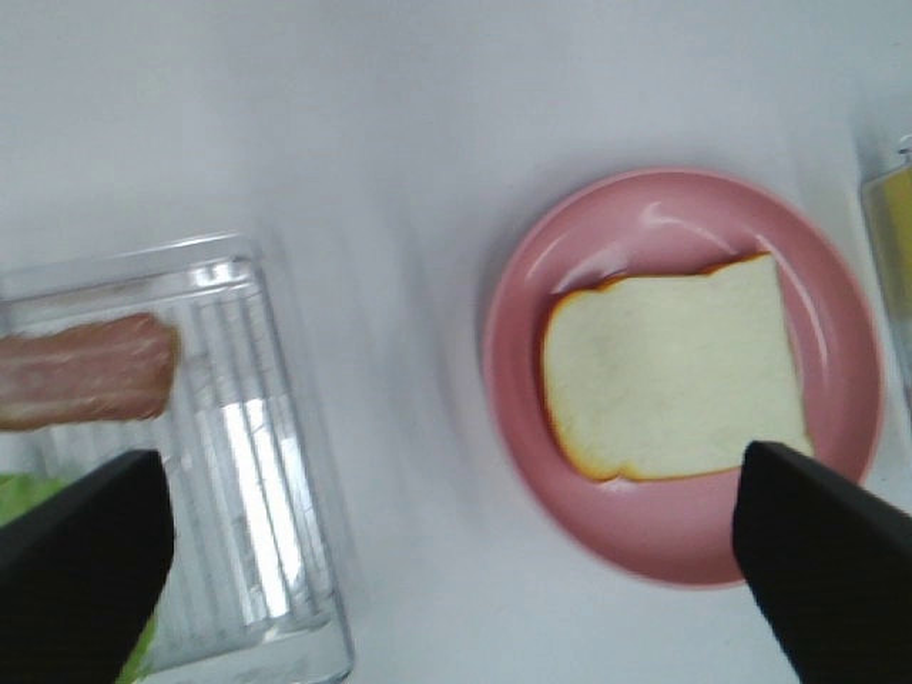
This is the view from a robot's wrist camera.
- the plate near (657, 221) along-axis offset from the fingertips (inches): 10.3
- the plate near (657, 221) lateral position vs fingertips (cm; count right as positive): 11.2
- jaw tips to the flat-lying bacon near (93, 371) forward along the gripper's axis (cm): 19.6
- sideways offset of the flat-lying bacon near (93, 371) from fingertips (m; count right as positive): -0.163
